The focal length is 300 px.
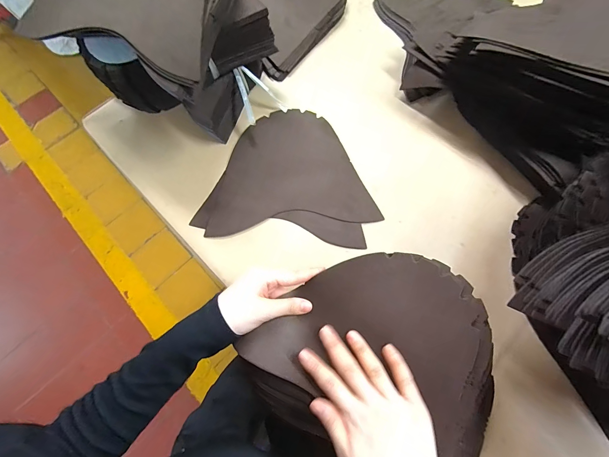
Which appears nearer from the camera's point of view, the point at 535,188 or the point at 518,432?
the point at 518,432

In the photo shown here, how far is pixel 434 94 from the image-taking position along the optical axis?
520 millimetres

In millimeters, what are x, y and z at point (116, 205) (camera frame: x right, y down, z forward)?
(-814, -99, 1294)

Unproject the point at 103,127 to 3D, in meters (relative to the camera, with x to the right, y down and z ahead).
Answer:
(-0.357, -0.179, 0.530)

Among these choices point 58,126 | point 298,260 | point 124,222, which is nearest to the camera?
point 298,260

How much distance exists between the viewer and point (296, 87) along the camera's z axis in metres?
0.548

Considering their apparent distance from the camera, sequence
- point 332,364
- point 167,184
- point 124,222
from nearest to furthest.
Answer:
point 332,364, point 167,184, point 124,222

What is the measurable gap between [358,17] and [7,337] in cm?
157.9

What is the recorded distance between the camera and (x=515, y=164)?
0.459 meters

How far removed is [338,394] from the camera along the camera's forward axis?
301 millimetres

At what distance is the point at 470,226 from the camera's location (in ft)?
1.413

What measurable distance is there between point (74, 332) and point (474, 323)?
1384 millimetres

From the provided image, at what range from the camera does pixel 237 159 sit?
1.633ft

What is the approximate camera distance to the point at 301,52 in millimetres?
564

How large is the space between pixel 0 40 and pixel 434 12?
6.882 feet

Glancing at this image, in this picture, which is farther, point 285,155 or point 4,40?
point 4,40

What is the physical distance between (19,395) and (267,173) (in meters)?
1.320

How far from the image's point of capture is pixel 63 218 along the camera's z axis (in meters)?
1.309

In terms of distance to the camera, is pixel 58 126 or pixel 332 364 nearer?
pixel 332 364

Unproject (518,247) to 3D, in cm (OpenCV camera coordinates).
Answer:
(29.3, 2.7, 40.9)

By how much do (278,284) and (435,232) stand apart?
0.245 meters

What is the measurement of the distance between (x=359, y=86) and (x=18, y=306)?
1489 mm

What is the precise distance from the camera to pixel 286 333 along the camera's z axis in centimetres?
34.1
